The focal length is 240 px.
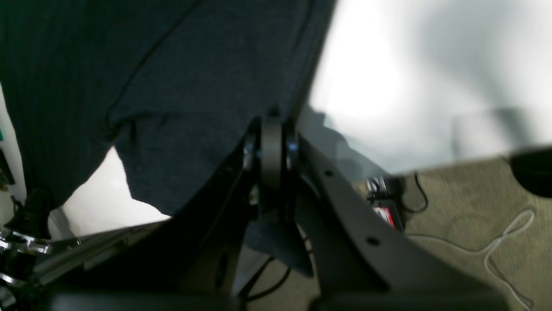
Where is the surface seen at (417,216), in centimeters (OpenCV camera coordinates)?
(48.7, 20.8, 81.4)

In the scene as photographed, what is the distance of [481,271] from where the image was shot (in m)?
0.759

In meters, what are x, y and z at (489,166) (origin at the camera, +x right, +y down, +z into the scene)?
(0.597, 0.031, 0.657)

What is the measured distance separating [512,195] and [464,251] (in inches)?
9.38

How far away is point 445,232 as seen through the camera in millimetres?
782

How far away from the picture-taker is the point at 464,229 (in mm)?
746

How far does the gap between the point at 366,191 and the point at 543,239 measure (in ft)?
1.579

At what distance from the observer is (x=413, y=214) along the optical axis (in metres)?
0.819

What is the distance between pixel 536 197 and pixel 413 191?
29.2cm

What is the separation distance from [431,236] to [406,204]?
13.8cm

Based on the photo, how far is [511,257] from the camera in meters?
0.701

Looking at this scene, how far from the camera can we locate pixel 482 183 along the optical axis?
2.229ft

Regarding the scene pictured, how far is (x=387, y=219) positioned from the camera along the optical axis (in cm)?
77.6

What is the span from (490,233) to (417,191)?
0.747ft

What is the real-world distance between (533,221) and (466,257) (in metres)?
0.218

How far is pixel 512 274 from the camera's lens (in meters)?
0.714

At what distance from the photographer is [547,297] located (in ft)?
2.237

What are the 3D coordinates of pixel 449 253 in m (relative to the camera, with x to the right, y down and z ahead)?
(0.587, 0.333, 0.797)
